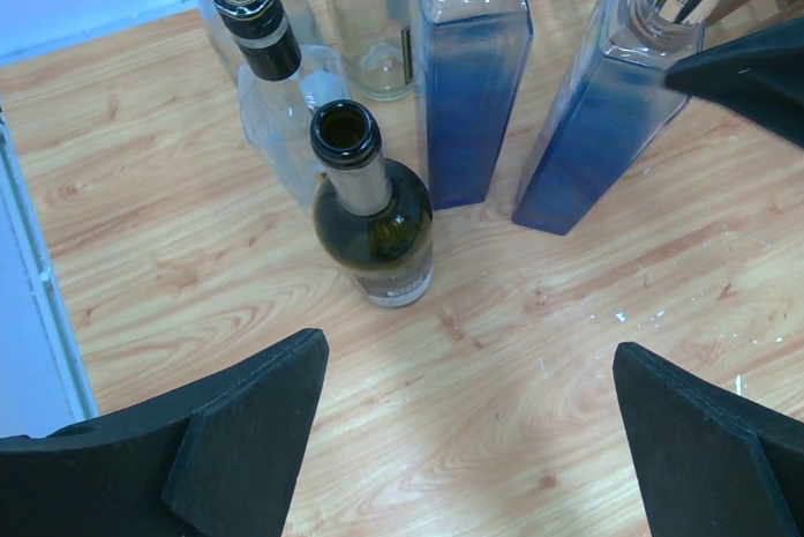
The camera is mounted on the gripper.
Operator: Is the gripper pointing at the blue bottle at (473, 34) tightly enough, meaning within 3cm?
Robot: Yes.
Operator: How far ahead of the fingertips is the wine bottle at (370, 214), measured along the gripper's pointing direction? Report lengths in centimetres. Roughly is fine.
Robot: 12cm.
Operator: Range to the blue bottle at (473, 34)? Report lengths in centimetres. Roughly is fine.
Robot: 25cm.
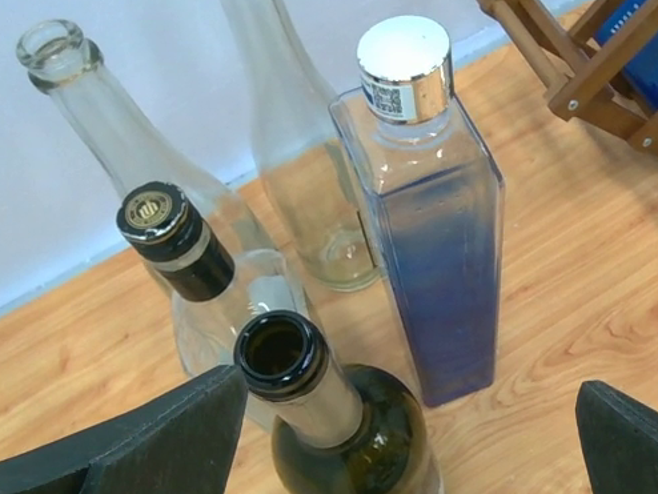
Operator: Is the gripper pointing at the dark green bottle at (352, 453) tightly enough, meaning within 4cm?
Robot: No.
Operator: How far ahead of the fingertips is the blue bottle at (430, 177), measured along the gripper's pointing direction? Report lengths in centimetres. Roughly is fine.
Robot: 10cm.
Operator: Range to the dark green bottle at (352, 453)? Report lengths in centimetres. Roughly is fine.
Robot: 24cm.
